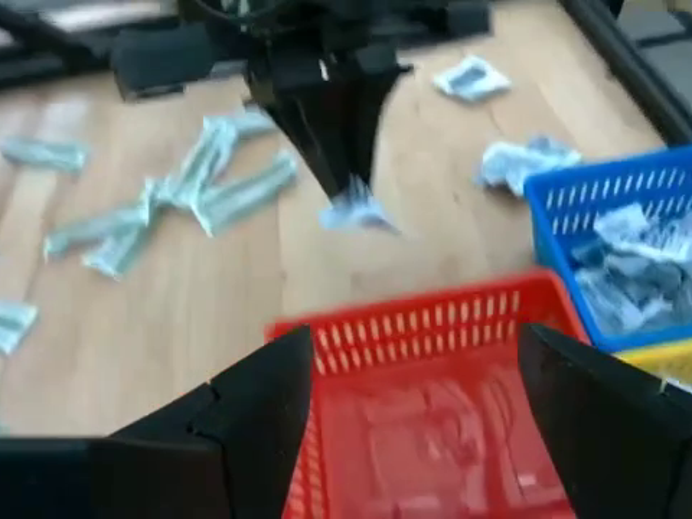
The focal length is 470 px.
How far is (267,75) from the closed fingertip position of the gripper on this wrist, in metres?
0.143

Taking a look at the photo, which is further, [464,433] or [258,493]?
[464,433]

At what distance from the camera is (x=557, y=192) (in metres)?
0.274

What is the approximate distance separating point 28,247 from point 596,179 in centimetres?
41.6

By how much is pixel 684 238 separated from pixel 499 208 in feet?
0.388

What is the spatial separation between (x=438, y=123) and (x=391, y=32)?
17.7cm

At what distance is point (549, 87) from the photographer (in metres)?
0.396

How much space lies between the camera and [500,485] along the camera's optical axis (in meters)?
0.229

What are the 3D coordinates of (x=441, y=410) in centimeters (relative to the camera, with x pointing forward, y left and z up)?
(25.5, -5.3, -8.3)

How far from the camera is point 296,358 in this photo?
0.088 m

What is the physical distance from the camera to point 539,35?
1.447ft

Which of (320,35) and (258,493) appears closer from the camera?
(258,493)

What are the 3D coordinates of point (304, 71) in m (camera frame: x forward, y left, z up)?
(0.201, 0.017, 0.080)

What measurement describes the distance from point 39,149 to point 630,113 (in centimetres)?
51.9

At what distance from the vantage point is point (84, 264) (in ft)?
1.181

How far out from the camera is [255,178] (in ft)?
1.236

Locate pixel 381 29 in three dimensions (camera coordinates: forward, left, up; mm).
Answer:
(221, -17, 109)

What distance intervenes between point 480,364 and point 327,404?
0.091m

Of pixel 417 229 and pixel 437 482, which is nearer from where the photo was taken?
pixel 437 482

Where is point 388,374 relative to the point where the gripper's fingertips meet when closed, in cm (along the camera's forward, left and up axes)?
(16.3, -0.9, -4.8)

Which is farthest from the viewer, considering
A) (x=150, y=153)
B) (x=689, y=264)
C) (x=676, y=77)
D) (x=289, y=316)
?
(x=676, y=77)

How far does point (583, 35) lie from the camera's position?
431 millimetres

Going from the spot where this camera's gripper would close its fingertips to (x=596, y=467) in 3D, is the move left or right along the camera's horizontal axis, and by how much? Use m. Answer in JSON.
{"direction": "right", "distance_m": 0.025}

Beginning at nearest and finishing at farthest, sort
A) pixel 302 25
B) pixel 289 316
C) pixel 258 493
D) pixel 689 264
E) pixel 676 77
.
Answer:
pixel 258 493, pixel 302 25, pixel 689 264, pixel 289 316, pixel 676 77

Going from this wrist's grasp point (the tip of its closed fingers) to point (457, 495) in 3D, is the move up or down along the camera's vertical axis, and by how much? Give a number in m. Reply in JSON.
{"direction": "down", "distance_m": 0.099}

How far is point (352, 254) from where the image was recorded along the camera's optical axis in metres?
0.328

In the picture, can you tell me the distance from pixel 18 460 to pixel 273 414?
4.3 cm
